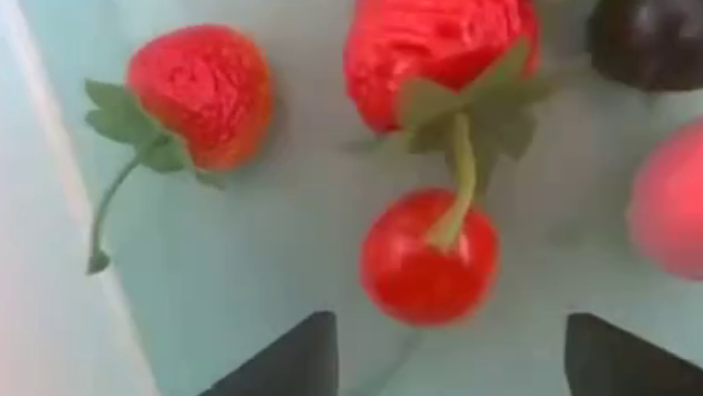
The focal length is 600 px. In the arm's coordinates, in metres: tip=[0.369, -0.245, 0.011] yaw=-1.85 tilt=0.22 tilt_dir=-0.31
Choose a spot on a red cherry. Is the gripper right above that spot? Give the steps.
Red cherry: at (429, 263)
Going straight down, the gripper lands at: (433, 321)
Error right in the image ≈ -0.003 m
Error up in the image ≈ 0.017 m
Image right, in the arm's axes = (cos(yaw), sin(yaw)) = (cos(-1.85), sin(-1.85)) = (-0.276, -0.961)
Image up, in the arm's axes = (-sin(yaw), cos(yaw)) = (0.961, -0.276)
Move = error right × image right + error up × image up = -0.003 × (-0.276, -0.961) + 0.017 × (0.961, -0.276) = (0.017, -0.002) m
New position = tip + move = (0.369, -0.245) + (0.017, -0.002) = (0.386, -0.247) m
Length of the move = √(0.017² + (-0.002)²) = 0.017 m
Lined up (within 0.02 m)? 0.017 < 0.02, so yes
